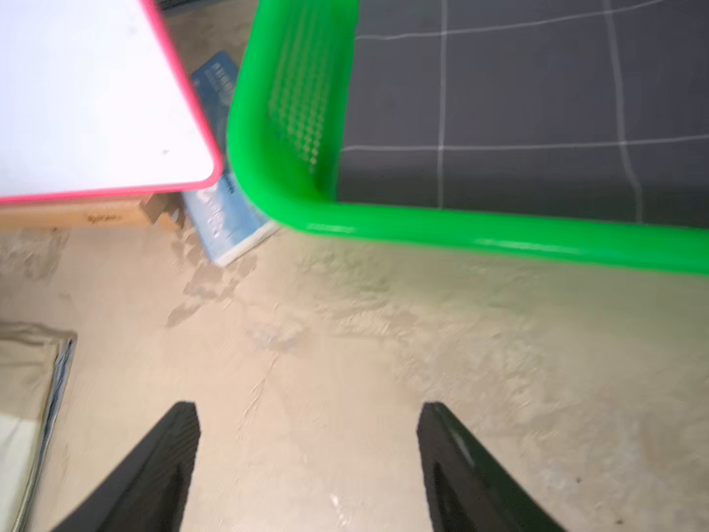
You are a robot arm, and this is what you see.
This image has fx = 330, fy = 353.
To be in line with the cloth located at column 568, row 83, the fingertips should slide 17.1 centimeters right.
To be in line with the basket located at column 289, row 108, the fingertips should slide 1.4 centimeters left.
In the gripper frame, the vertical correction needed to align with the basket located at column 289, row 108 is 6.1 centimeters up.
In the camera picture, the jaws need to travel toward the cloth located at column 568, row 83 by going up.
Along the gripper's pointing direction, the cloth located at column 568, row 83 lies ahead of the fingertips by 17.5 centimeters.
